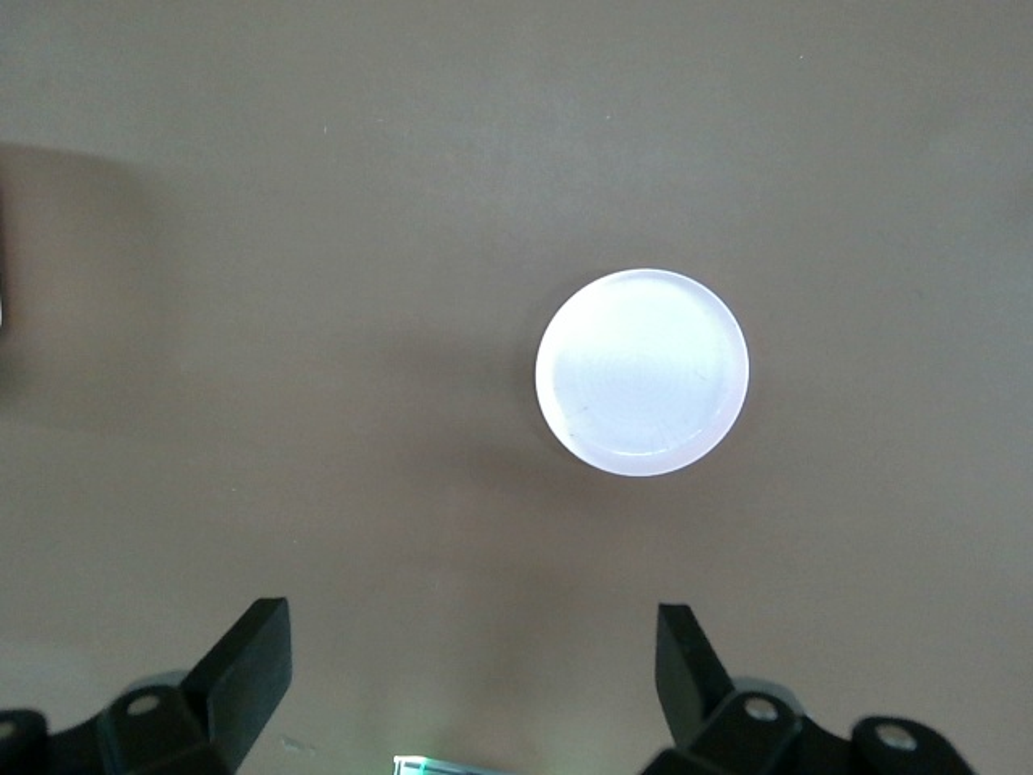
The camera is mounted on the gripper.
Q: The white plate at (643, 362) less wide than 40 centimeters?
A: yes
